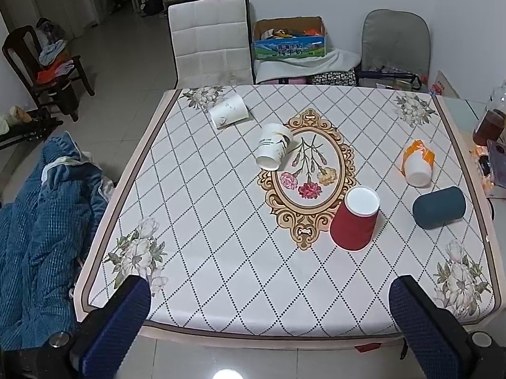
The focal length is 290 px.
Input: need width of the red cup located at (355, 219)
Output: I'd say 7.5 cm.
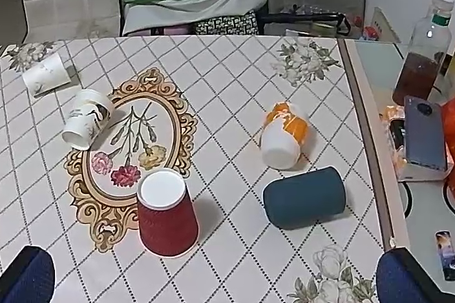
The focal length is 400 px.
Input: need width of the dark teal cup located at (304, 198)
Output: I'd say 7.7 cm.
